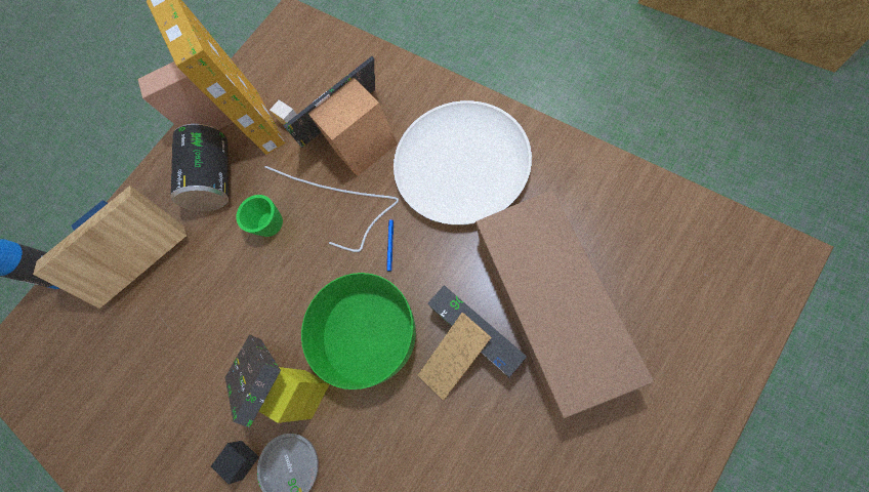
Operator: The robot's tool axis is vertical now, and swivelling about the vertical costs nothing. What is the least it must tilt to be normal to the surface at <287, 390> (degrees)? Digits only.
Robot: 1
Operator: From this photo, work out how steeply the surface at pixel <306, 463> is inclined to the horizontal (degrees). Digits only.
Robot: 0
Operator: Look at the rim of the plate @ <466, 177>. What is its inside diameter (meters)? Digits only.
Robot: 0.183
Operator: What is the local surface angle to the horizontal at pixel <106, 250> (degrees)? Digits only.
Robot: 63
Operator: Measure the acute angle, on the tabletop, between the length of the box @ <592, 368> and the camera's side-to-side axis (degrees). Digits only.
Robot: 69
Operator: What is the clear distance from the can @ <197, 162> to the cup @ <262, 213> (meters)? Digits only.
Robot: 0.037
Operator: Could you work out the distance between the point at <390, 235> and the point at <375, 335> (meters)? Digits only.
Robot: 0.137
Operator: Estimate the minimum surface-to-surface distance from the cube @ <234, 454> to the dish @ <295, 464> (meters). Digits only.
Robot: 0.006
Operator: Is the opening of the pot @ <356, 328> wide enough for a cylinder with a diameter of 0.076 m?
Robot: yes
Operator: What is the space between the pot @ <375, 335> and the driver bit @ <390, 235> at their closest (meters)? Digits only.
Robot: 0.024
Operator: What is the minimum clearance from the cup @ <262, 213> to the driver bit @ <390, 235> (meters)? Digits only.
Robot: 0.157
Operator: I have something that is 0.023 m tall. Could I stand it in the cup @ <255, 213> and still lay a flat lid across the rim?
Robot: yes
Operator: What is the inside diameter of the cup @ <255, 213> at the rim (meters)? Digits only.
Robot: 0.047
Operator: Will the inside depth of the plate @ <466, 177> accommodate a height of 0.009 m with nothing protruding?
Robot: yes
